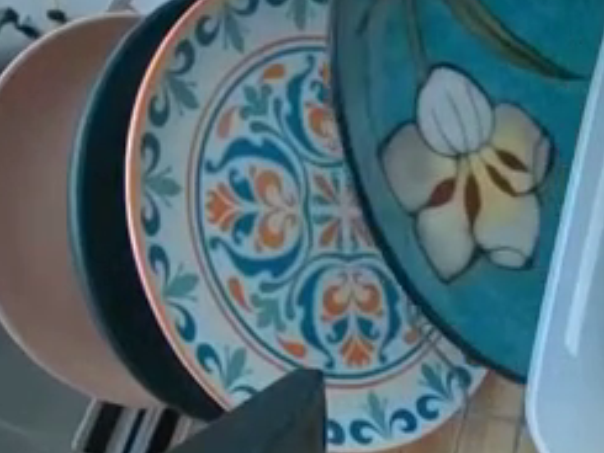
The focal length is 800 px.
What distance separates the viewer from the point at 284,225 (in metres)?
0.328

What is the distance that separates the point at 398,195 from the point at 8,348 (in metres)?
2.068

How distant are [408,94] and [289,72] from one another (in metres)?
0.076

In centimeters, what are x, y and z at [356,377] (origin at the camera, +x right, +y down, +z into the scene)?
(2.3, 6.3, 32.9)

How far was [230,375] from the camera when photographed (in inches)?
11.68

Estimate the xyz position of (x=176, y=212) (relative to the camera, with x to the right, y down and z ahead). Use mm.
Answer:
(-43, -4, 297)

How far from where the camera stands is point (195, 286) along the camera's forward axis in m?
0.297

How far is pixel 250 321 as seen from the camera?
1.018 ft

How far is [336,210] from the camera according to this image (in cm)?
34.2

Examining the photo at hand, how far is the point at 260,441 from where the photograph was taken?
0.082m

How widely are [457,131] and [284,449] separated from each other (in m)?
0.221

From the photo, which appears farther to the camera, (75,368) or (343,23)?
(75,368)

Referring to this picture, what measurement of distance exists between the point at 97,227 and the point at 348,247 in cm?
10.2

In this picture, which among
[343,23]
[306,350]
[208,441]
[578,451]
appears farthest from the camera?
[306,350]

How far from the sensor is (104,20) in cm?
40.0

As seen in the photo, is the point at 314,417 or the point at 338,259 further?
the point at 338,259

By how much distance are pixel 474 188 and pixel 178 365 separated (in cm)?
13.1

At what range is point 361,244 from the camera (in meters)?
0.345

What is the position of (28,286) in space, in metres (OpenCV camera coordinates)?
(-0.114, 0.026, 0.361)

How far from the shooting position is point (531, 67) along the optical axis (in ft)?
1.010

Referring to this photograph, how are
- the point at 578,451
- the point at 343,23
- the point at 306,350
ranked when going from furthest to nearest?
the point at 306,350, the point at 343,23, the point at 578,451

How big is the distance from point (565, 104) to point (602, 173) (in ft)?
0.272

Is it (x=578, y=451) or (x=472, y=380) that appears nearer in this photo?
(x=578, y=451)
